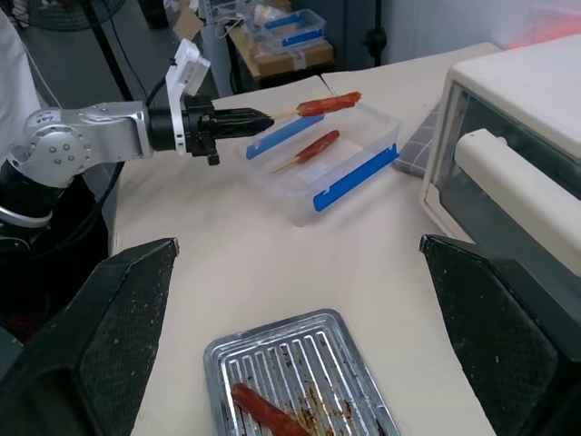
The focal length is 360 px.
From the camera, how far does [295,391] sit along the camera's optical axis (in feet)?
0.990

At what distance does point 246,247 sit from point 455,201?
0.238 meters

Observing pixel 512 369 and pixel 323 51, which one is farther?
pixel 323 51

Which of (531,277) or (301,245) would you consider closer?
(531,277)

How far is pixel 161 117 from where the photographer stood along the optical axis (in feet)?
1.239

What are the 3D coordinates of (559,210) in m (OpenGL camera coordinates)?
(0.162, 0.003, -0.208)

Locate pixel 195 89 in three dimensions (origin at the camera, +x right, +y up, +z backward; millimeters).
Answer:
(-95, 135, -381)

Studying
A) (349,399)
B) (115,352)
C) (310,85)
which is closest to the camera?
(115,352)

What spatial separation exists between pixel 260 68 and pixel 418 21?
482 millimetres

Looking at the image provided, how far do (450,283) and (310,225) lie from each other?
36.3 cm

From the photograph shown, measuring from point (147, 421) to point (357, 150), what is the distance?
1.382 feet

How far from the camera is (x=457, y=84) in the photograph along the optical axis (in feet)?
1.025

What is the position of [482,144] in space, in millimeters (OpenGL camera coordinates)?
(144, 52, -258)

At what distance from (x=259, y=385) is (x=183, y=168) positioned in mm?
360

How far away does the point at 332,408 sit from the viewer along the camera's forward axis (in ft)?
0.947

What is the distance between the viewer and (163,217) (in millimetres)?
483

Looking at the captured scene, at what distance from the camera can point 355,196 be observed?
1.561ft

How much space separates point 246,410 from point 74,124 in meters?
0.298

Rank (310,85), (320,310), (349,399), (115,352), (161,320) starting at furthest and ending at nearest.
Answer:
(310,85)
(320,310)
(349,399)
(161,320)
(115,352)

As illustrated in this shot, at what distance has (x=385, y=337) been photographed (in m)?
0.338

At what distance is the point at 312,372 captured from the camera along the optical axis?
1.031ft

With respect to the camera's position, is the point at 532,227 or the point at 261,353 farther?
the point at 261,353

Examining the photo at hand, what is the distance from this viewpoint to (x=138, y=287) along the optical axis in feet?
0.251
